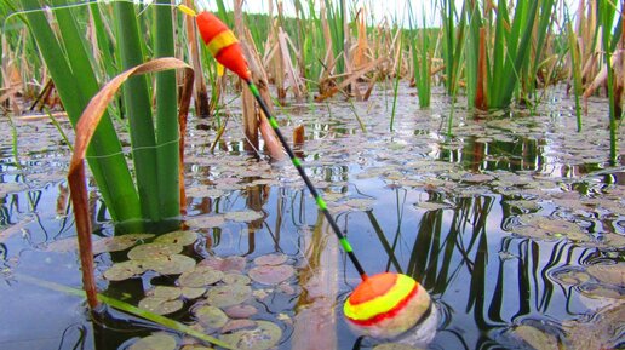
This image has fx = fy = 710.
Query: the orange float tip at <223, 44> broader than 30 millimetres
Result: no
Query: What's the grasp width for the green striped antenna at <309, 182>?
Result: approx. 3 millimetres
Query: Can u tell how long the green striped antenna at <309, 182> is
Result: approx. 93 millimetres
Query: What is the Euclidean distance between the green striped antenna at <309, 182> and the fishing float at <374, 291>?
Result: approx. 52 millimetres
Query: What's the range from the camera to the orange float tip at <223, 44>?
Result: approx. 274 millimetres
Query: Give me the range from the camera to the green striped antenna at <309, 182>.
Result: approx. 285 millimetres
